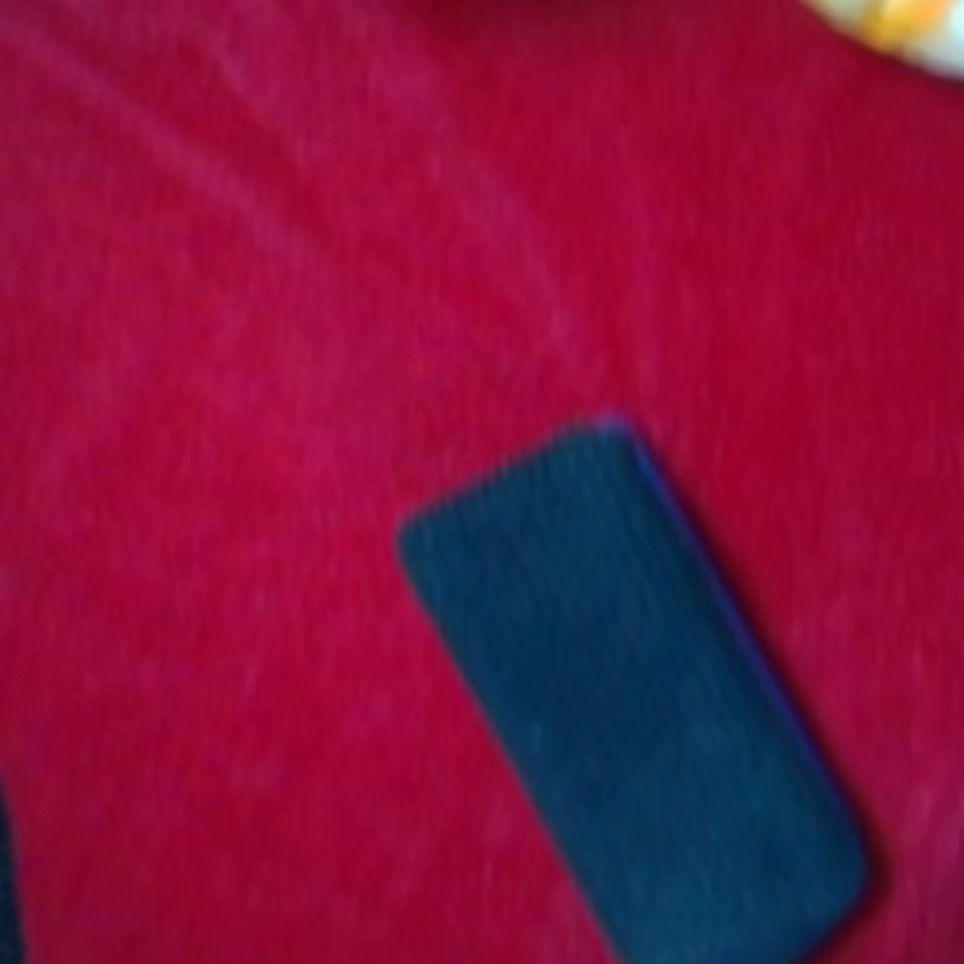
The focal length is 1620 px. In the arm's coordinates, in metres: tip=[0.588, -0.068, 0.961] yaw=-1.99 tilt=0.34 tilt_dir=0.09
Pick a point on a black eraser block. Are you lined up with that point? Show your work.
Black eraser block: pixel (632, 696)
Spot straight below the gripper: (748, 493)
Error right in the image ≈ -0.022 m
Error up in the image ≈ -0.037 m
Image right, in the arm's axes = (cos(yaw), sin(yaw)) = (cos(-1.99), sin(-1.99)) = (-0.407, -0.913)
Image up, in the arm's axes = (-sin(yaw), cos(yaw)) = (0.913, -0.407)
Move = error right · image right + error up · image up = -0.022 · (-0.407, -0.913) + (-0.037) · (0.913, -0.407) = (-0.025, 0.035) m
Target = tip + move = (0.588, -0.068) + (-0.025, 0.035) = (0.563, -0.033) m
Distance to move = √((-0.025)² + 0.035²) = 0.043 m
Lined up (within 0.02 m)? 0.043 ≥ 0.02, so no
